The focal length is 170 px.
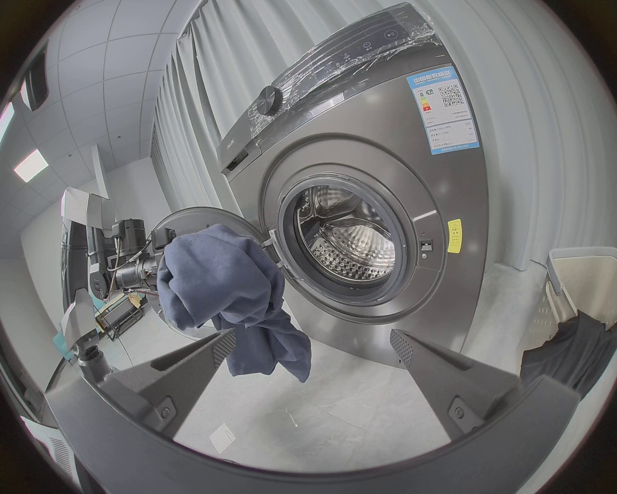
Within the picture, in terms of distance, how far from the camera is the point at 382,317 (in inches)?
14.56

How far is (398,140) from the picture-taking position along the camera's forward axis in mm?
189

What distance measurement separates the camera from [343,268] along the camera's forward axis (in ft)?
1.823

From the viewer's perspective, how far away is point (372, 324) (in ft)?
1.306

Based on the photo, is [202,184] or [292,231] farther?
[202,184]

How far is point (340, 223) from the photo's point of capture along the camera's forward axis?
2.225 feet

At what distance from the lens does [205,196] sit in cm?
142.6

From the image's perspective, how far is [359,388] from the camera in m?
0.429

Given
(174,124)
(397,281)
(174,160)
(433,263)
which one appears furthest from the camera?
(174,160)

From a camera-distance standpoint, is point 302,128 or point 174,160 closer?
point 302,128

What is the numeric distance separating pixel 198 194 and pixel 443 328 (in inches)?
79.77

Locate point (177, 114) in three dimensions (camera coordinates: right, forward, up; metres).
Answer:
(-1.276, 1.079, 1.285)

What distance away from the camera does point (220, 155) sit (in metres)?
0.430

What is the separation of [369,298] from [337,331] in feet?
0.758

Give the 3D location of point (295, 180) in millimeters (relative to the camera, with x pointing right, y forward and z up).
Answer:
(-29, 341, 140)

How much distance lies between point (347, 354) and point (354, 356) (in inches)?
1.15

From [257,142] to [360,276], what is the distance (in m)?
0.469
